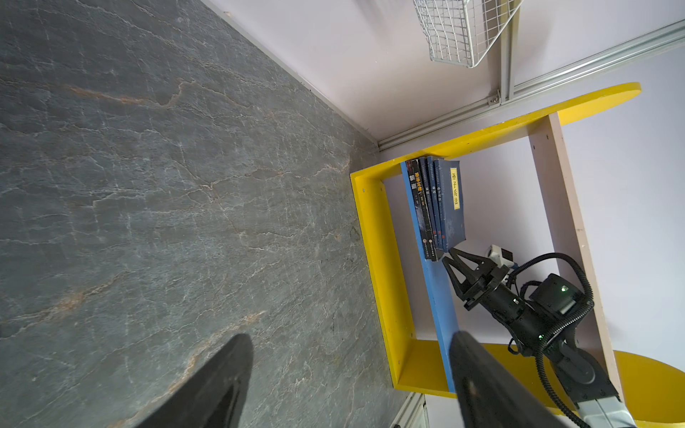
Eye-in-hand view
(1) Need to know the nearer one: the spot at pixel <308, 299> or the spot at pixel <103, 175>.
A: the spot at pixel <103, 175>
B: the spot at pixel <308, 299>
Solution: A
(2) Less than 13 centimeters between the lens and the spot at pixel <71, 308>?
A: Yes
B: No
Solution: B
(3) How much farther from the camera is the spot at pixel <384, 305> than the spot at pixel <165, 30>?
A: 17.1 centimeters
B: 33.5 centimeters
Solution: B
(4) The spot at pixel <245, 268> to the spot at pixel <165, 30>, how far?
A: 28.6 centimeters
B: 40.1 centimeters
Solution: A
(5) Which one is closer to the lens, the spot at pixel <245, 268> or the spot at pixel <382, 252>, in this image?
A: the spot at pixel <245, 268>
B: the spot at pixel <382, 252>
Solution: A
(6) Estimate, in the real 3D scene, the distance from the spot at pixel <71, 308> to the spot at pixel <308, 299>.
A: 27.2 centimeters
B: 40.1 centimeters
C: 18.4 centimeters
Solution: A
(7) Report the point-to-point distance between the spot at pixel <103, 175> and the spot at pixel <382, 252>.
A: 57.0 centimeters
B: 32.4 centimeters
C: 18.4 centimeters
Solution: A
